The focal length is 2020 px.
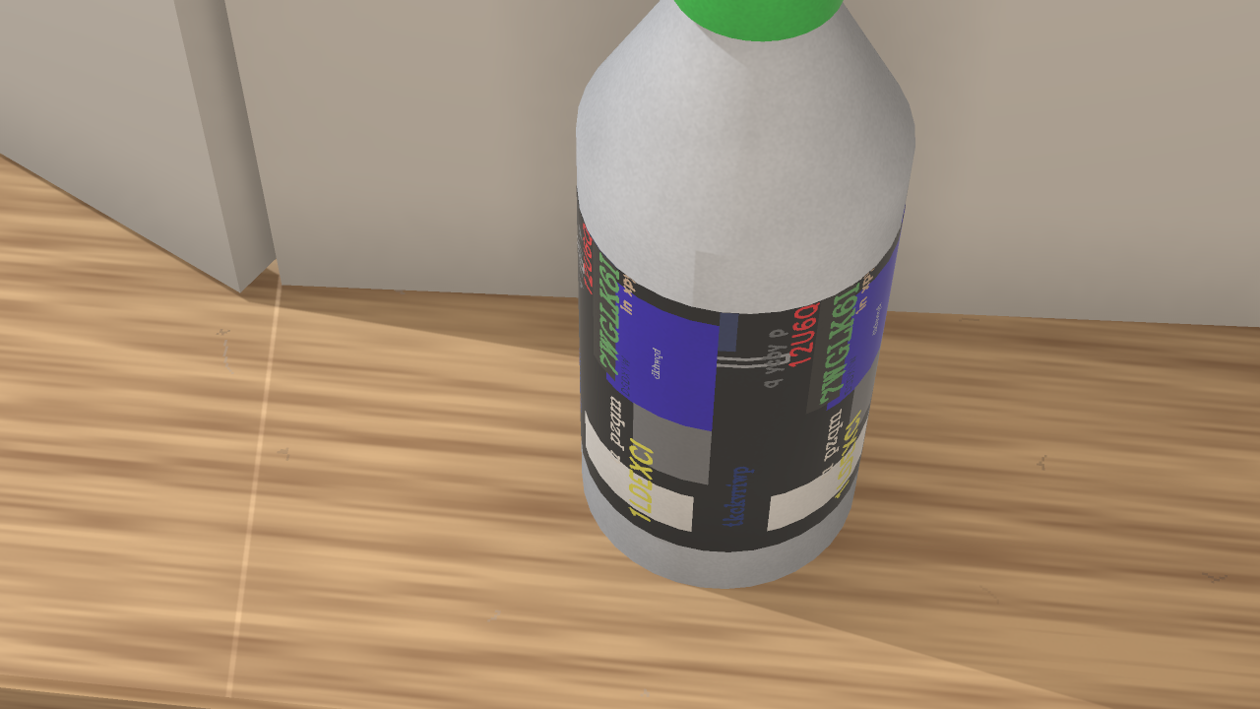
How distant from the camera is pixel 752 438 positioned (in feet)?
1.281

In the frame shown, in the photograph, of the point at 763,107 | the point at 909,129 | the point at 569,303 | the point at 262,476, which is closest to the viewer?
the point at 763,107

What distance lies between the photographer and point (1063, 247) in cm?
46.1

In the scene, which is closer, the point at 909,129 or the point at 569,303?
the point at 909,129

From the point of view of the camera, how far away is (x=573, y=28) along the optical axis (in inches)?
16.30

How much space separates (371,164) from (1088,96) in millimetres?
156

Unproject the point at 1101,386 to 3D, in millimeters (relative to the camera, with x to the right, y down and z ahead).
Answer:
(109, 7, 469)

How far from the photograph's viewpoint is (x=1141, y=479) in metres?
0.453

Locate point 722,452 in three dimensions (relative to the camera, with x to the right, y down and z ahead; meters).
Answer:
(0.018, 0.019, 0.394)

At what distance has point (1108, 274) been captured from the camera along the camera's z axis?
1.533 ft

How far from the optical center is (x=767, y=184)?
34.2 cm

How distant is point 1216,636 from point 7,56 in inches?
11.82

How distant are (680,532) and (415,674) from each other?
6.3cm

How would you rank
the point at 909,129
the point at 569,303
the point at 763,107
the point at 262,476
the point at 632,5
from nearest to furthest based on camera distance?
the point at 763,107 → the point at 909,129 → the point at 632,5 → the point at 262,476 → the point at 569,303

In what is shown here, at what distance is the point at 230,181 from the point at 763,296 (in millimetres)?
153

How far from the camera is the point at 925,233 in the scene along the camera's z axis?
1.506 ft

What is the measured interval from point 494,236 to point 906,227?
94mm

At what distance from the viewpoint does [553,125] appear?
1.434 ft

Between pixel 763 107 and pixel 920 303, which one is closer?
pixel 763 107

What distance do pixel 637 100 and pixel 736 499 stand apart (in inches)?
3.79

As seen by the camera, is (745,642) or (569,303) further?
(569,303)

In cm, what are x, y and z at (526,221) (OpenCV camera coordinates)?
(-2.4, -3.1, 46.2)

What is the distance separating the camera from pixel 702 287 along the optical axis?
0.355 meters
